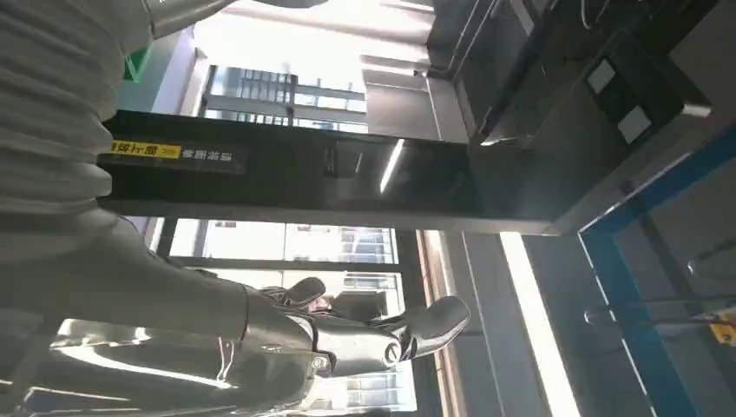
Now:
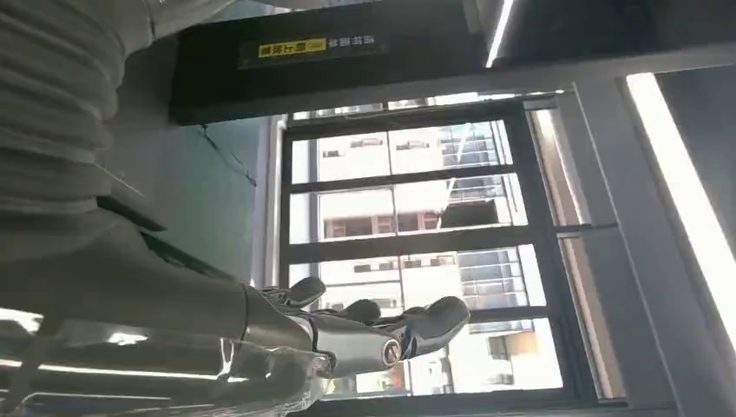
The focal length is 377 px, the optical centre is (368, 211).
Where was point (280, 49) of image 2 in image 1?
[127, 148]
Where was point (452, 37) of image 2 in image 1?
[308, 170]
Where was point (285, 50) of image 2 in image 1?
[133, 151]
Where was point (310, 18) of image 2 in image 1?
[171, 123]
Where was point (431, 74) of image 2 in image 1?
[281, 202]
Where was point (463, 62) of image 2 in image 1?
[314, 197]
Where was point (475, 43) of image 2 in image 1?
[328, 179]
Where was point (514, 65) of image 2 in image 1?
[360, 207]
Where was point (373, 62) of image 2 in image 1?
[225, 181]
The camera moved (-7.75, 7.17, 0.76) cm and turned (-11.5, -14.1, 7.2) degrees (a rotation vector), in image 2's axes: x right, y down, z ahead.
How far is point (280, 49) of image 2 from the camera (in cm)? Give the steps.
Same point in image 1: (127, 148)
Lens distortion: small
Corrected for the turn = (127, 148) rotated by (11.5, 14.1, -7.2) degrees = (225, 102)
Shift in x = 225 - 280 = -55 px
Pixels from centre = 225 - 368 = -143 px
Depth = (focal length × move right - pixels from centre × move ahead) / shift = (377 × (-7.75) - (-143) × 0.76) / (-55) = (-2921.75 - (-108.68)) / (-55) = -2813.07 / (-55) = 51.1 cm
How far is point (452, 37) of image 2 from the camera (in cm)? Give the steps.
Same point in image 1: (308, 170)
Lens distortion: small
Corrected for the turn = (308, 170) rotated by (11.5, 14.1, -7.2) degrees = (391, 94)
Shift in x = 391 - 452 = -61 px
Pixels from centre = 391 - 368 = 23 px
Depth = (focal length × move right - pixels from centre × move ahead) / shift = (377 × (-7.75) - 23 × 0.76) / (-61) = (-2921.75 - 17.48) / (-61) = -2939.23 / (-61) = 48.2 cm
